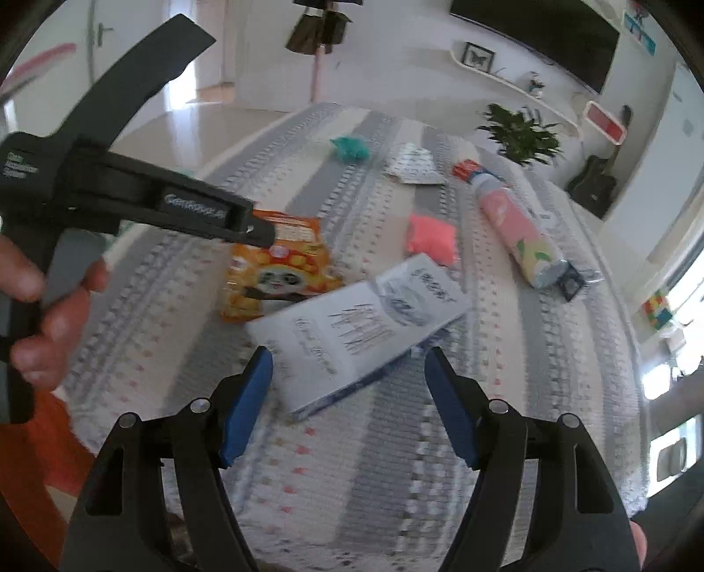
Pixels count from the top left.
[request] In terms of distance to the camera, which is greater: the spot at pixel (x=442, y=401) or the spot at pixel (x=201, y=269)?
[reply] spot at pixel (x=201, y=269)
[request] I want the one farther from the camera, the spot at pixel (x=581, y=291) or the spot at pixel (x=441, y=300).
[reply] spot at pixel (x=581, y=291)
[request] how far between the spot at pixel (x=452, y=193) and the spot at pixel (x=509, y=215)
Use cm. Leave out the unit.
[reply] 9.5
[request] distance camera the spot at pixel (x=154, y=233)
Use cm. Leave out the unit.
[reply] 20.7
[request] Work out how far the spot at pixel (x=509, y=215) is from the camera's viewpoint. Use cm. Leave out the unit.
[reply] 26.4
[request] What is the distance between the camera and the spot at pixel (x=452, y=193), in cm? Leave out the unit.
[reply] 33.6
